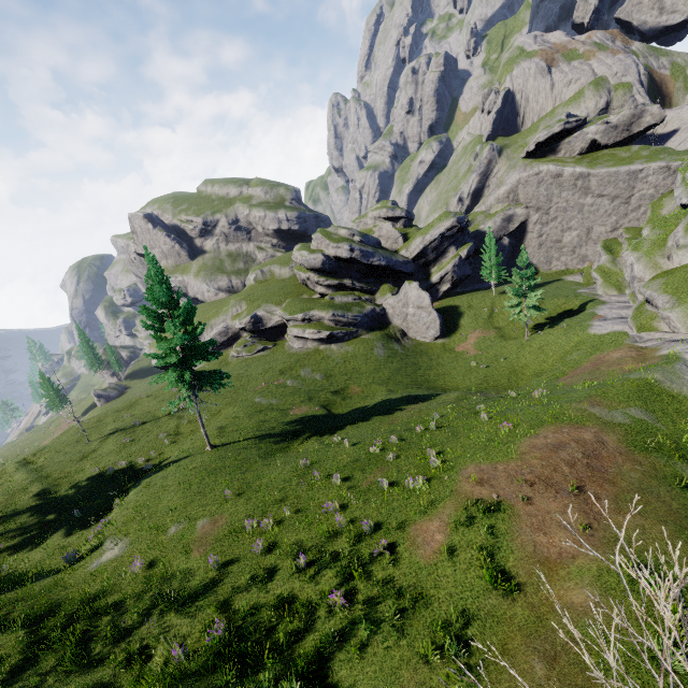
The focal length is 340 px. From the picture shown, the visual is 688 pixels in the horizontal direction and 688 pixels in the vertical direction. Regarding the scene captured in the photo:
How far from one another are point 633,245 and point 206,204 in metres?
74.2

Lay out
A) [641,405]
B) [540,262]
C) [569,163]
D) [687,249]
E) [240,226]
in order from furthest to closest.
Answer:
[240,226], [540,262], [569,163], [687,249], [641,405]

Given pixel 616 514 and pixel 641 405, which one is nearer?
pixel 616 514

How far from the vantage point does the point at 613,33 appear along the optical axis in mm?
71688

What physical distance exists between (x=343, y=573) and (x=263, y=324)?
44.2 m

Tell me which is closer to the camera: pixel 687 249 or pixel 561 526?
pixel 561 526

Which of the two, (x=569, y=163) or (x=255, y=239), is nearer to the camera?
(x=569, y=163)

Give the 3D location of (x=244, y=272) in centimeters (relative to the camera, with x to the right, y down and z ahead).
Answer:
(-2014, -1448, 6969)

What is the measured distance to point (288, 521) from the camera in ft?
56.7

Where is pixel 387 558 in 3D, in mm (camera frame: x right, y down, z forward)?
(1728, 8514, 13656)

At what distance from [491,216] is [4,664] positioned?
2807 inches

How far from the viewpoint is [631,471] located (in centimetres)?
1473

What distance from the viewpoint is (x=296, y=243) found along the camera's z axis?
74.4 m

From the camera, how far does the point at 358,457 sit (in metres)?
22.0

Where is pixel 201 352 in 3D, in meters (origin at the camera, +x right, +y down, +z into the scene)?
(-10.75, 0.61, 25.97)

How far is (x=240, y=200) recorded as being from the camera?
241 feet

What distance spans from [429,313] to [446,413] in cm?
2449

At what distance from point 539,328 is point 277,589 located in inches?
1636

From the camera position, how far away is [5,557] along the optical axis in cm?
2195

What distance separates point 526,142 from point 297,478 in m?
79.6

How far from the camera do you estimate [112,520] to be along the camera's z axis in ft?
64.0

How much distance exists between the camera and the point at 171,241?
228 ft

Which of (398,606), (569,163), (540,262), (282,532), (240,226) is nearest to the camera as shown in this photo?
(398,606)
